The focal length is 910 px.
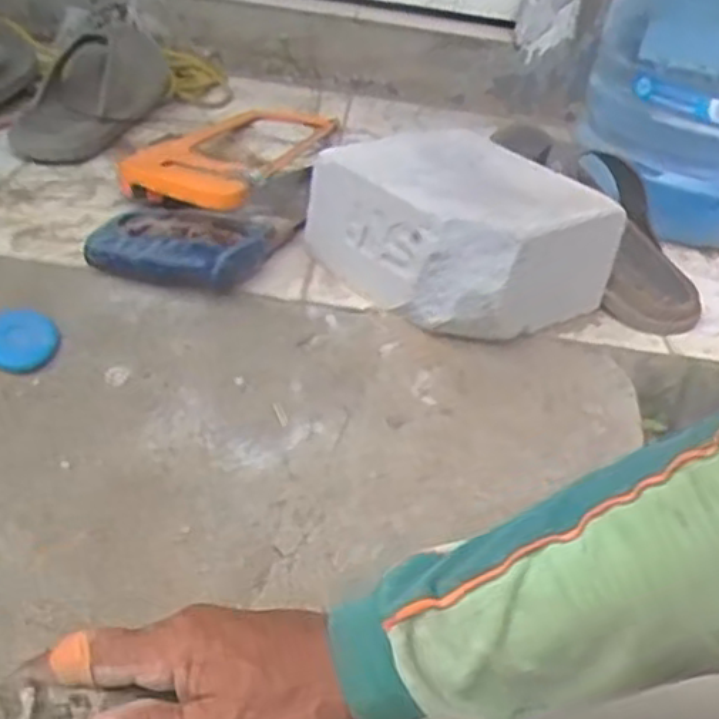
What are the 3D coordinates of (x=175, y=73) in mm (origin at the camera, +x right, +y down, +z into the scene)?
(-224, -349, 1092)

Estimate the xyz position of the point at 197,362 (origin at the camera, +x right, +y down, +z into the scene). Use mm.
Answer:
(-122, 2, 681)

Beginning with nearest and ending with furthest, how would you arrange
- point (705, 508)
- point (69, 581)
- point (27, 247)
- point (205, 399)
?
point (705, 508), point (69, 581), point (205, 399), point (27, 247)

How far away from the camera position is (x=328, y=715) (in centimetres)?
39.4

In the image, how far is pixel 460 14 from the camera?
1.247m

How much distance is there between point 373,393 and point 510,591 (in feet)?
0.995

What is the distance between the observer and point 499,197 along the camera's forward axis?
0.713m

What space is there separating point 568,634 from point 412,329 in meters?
0.367

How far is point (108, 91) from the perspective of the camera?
36.48 inches

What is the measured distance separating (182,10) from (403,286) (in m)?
0.668

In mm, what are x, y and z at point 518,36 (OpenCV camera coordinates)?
(214, -433, 1215)

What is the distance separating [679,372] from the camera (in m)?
0.744

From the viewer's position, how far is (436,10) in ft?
4.055

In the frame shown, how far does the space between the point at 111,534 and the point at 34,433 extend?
0.318ft

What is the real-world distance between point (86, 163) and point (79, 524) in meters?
0.432

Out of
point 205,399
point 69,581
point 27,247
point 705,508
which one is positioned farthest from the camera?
point 27,247

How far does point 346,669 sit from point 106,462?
291 millimetres

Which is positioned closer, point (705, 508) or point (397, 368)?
point (705, 508)

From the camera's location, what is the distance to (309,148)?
3.292 ft

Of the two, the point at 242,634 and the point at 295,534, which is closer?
the point at 242,634

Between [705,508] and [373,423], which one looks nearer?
[705,508]

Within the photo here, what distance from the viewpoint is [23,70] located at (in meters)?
1.002

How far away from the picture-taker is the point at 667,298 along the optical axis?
774 mm
